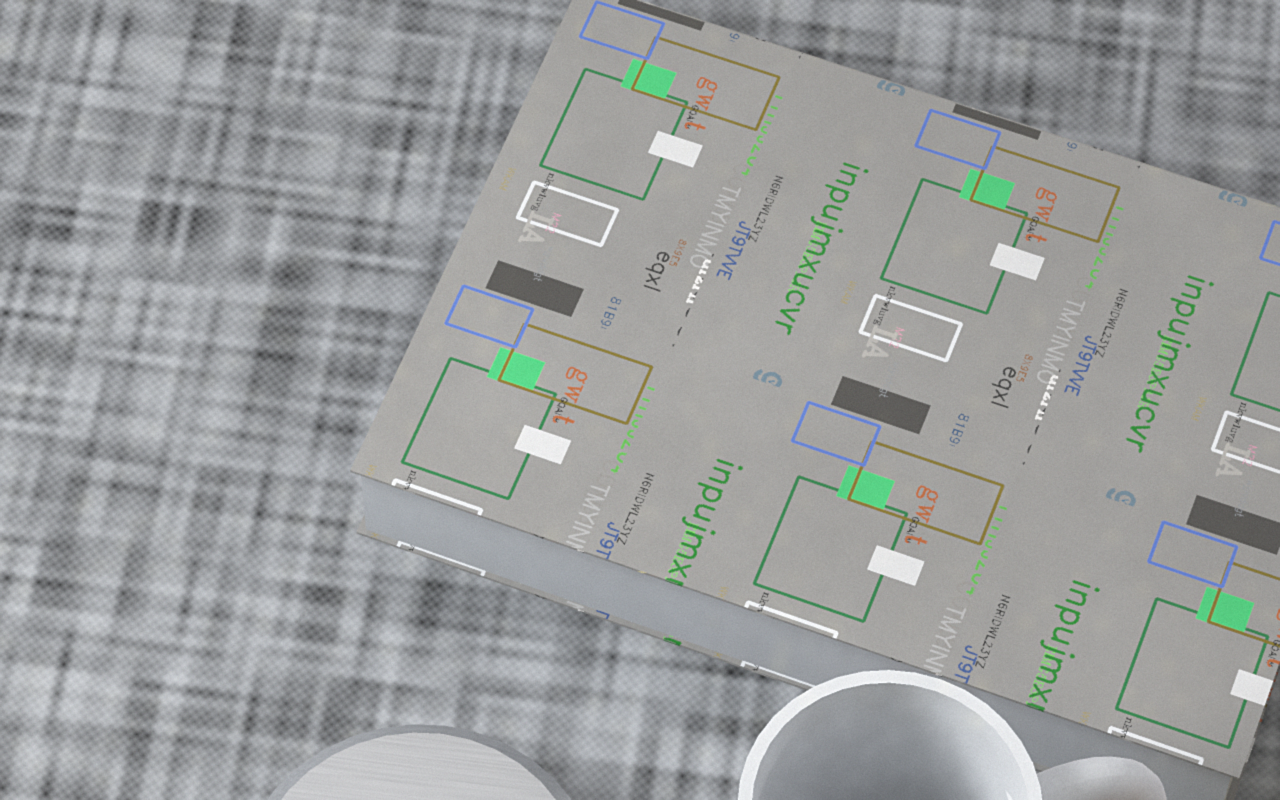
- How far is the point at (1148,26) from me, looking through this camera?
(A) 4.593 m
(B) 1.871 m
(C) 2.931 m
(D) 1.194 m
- (D)
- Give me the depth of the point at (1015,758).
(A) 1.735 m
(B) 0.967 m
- (B)
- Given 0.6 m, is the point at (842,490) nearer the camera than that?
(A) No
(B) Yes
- (A)
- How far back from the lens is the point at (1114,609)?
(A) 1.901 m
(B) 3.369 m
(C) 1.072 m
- (C)
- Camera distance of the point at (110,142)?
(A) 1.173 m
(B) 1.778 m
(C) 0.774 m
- (A)
